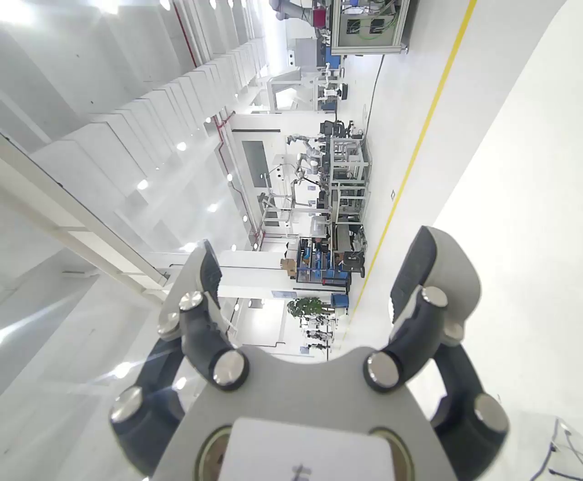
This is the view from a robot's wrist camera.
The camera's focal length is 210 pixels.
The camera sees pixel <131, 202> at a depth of 3.52 m.
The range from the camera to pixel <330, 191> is 4.63 m.
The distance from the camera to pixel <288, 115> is 6.01 m.
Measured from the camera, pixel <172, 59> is 3.74 m away.
